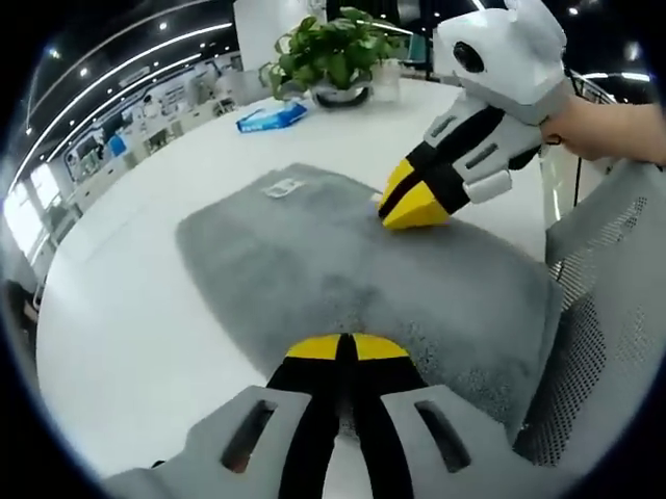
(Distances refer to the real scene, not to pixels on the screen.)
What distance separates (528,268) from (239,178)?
38.5 cm

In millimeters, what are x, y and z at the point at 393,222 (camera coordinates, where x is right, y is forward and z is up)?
(40, 167, 15)

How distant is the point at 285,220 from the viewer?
21.4cm

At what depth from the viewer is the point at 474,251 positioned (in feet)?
0.562

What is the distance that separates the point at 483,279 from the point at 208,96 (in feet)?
12.320

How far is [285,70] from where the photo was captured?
0.447m

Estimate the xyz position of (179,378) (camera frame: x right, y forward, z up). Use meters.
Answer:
(-0.126, 0.111, -0.107)

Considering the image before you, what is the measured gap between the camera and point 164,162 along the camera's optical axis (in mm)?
485

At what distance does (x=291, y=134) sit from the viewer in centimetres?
42.1

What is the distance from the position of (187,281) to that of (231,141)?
41.9cm

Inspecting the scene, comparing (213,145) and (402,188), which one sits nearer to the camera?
(402,188)

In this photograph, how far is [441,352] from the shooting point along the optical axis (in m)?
0.114

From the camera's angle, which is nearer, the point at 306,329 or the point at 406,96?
the point at 306,329

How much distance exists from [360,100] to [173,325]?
0.636m

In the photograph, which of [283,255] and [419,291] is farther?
[283,255]

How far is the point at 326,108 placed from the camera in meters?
0.572

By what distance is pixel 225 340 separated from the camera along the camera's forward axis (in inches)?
5.38

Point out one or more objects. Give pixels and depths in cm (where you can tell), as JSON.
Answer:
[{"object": "grey towel", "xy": [354, 276], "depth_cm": 15.7}, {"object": "white counter", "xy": [135, 281]}]
